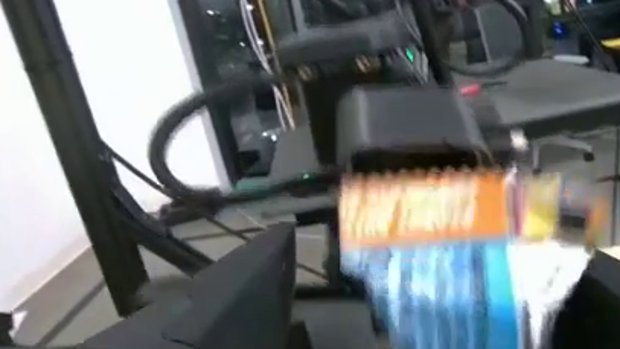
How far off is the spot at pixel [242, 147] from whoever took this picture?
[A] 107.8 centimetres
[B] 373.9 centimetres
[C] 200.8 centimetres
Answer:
[B] 373.9 centimetres
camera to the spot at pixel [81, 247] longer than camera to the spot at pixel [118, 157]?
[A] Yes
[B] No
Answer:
[A] Yes
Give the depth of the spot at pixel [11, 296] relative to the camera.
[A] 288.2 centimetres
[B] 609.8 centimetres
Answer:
[A] 288.2 centimetres
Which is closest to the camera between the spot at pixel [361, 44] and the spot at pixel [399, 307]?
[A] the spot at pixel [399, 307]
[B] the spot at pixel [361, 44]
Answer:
[A] the spot at pixel [399, 307]
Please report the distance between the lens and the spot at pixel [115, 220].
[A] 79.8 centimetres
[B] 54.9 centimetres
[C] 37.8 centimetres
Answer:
[B] 54.9 centimetres
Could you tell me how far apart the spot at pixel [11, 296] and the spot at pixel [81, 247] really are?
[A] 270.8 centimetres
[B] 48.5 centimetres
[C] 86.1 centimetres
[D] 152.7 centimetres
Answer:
[B] 48.5 centimetres
